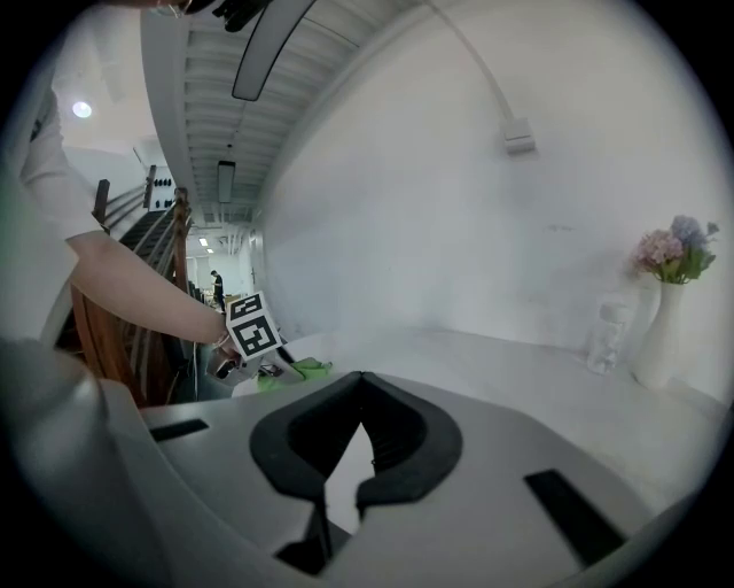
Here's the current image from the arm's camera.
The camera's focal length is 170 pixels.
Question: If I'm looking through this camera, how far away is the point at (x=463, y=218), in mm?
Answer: 477 millimetres

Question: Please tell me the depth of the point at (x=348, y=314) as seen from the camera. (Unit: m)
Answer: 1.004 metres

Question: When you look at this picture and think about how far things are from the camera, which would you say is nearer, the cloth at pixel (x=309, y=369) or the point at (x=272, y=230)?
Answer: the cloth at pixel (x=309, y=369)

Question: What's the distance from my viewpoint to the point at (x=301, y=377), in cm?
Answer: 31.6 centimetres

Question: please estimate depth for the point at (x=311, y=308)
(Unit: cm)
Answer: 139.5 centimetres

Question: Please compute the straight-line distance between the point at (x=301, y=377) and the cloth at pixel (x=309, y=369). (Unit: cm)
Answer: 2.5 centimetres

